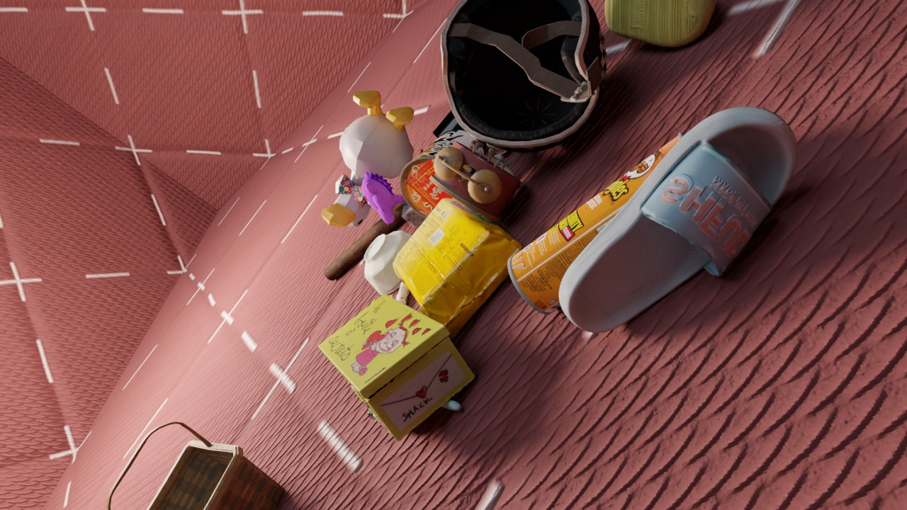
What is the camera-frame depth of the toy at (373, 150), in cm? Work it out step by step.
Opposite edges: (376, 90), (341, 227)
Physical span across the view ~ 27.6 cm
Span in pixels = sqrt((376 - 341)**2 + (227 - 90)**2) = 141 px
Focal length ~ 650 px
Distance = focal length * physical span / span in pixels = 650 * 27.6 / 141 = 127.2 cm
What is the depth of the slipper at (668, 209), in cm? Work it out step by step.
Opposite edges: (777, 115), (589, 331)
Physical span across the view ~ 24.5 cm
Span in pixels = sqrt((777 - 589)**2 + (331 - 115)**2) = 286 px
Distance = focal length * physical span / span in pixels = 650 * 24.5 / 286 = 55.7 cm
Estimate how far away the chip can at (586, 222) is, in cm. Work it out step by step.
Opposite edges: (679, 133), (547, 314)
Physical span across the view ~ 22.5 cm
Span in pixels = sqrt((679 - 547)**2 + (314 - 133)**2) = 224 px
Distance = focal length * physical span / span in pixels = 650 * 22.5 / 224 = 65.3 cm
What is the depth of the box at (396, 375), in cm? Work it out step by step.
Opposite edges: (361, 310), (439, 408)
Physical span across the view ~ 15.5 cm
Span in pixels = sqrt((439 - 361)**2 + (408 - 310)**2) = 125 px
Distance = focal length * physical span / span in pixels = 650 * 15.5 / 125 = 80.6 cm
